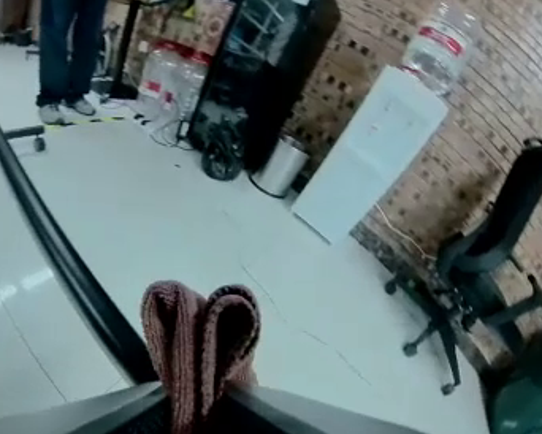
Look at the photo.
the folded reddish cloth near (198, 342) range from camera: 0.085m
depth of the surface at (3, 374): 0.174m
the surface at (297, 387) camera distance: 0.491m
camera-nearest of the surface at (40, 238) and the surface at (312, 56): The surface at (40, 238)
